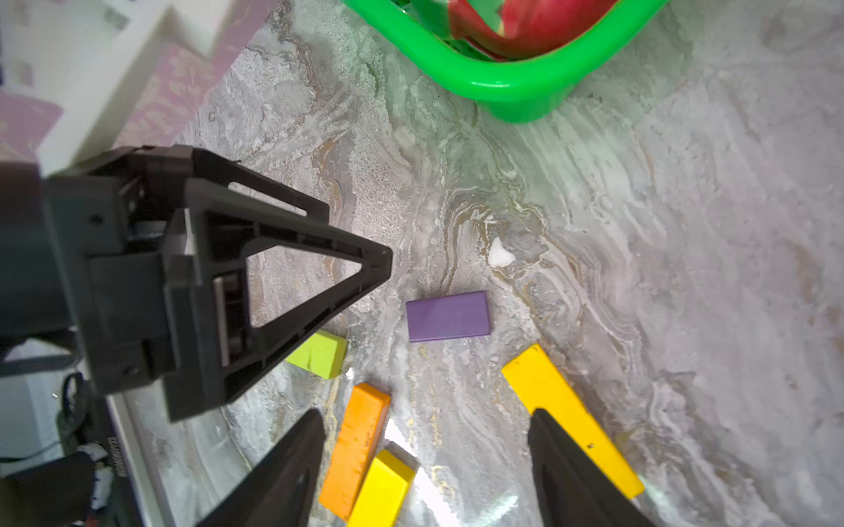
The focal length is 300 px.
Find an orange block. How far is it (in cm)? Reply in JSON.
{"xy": [365, 416], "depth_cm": 22.6}
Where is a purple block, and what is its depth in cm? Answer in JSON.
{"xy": [446, 317], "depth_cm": 21.6}
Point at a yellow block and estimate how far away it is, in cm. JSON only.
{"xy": [388, 480], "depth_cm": 21.3}
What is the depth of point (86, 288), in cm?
8.1
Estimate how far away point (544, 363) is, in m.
0.191
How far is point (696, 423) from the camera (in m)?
0.174
